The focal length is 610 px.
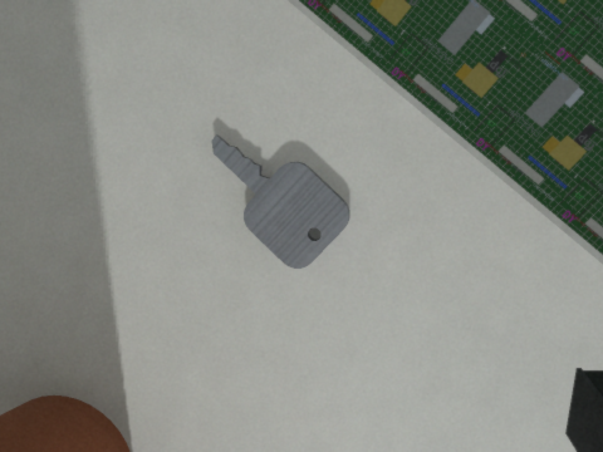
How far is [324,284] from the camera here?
7.25 inches

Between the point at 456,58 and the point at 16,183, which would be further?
the point at 456,58

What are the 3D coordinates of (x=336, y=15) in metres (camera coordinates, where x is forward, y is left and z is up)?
(0.995, -0.056, 0.344)

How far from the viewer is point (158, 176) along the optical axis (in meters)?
0.189

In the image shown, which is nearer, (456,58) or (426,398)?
(426,398)

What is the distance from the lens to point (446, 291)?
0.582 ft

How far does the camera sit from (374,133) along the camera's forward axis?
17.4 centimetres

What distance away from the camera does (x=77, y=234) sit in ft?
0.649

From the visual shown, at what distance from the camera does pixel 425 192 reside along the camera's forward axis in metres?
0.174

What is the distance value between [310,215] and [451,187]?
0.041 meters

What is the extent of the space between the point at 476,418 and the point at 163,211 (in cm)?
11.4

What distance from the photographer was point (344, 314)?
0.184 metres

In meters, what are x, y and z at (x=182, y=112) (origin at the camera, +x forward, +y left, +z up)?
(0.184, 0.036, 0.034)

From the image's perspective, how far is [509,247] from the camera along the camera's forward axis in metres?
0.172

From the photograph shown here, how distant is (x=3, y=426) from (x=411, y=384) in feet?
0.402

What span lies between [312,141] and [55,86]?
0.274ft
